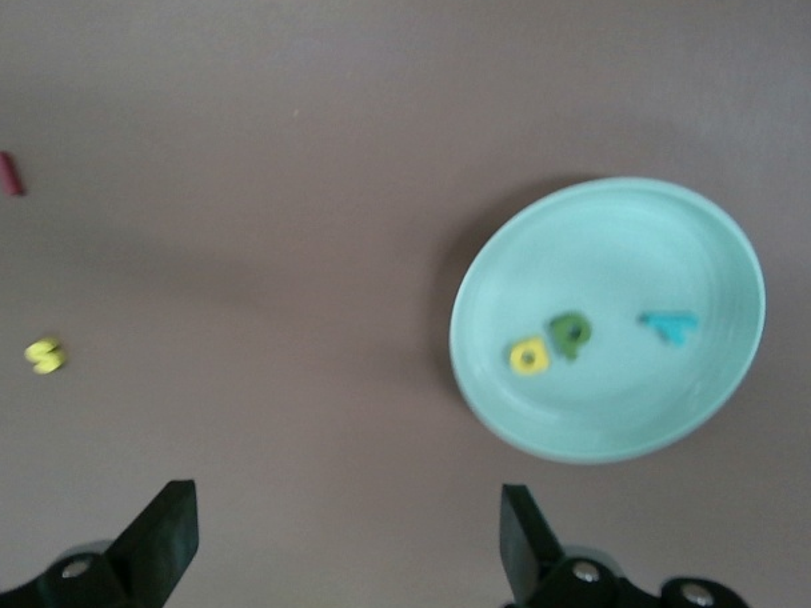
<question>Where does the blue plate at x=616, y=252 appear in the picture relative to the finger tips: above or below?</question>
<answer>above</answer>
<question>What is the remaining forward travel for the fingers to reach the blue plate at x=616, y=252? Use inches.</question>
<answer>about 7.1 in</answer>
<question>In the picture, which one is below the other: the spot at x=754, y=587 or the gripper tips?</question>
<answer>the spot at x=754, y=587</answer>
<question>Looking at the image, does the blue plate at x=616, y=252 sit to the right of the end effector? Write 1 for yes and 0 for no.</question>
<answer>1</answer>
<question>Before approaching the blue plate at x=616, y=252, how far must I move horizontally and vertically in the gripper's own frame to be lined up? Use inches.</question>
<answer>right 6.4 in; up 3.0 in</answer>
